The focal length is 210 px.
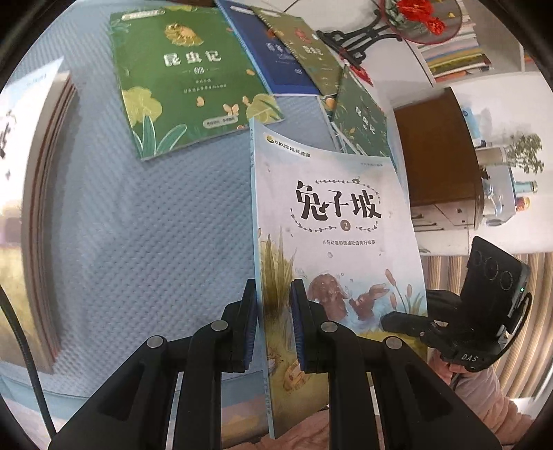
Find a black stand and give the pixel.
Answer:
[356, 37]

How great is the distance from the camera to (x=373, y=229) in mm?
176

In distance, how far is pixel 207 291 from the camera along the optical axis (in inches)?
6.56

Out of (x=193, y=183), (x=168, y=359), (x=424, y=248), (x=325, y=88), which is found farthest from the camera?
(x=424, y=248)

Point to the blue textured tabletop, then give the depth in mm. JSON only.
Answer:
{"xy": [138, 225], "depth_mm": 136}

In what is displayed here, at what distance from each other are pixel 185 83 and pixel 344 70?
0.338m

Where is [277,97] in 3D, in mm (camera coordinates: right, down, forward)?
(5, -162, 221)

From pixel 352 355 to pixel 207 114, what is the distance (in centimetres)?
20.6

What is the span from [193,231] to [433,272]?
2.001m

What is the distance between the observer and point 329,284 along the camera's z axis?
0.480ft

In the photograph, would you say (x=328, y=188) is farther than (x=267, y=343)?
Yes

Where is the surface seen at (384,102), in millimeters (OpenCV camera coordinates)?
(328, -381, 483)

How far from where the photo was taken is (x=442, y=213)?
63.1 cm

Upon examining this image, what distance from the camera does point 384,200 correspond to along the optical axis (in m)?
0.191

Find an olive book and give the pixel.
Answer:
(307, 45)

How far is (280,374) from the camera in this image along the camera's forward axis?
0.106m

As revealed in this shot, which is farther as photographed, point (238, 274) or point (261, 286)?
point (238, 274)

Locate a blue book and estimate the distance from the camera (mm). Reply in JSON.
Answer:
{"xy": [276, 52], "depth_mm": 224}

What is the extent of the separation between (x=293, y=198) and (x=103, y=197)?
0.146 m

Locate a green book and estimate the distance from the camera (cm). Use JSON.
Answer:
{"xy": [186, 80], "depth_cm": 15.4}

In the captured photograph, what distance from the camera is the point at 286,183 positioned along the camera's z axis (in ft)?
0.526

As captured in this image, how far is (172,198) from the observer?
153mm

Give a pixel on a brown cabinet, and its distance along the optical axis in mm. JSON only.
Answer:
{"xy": [439, 152], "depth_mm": 471}
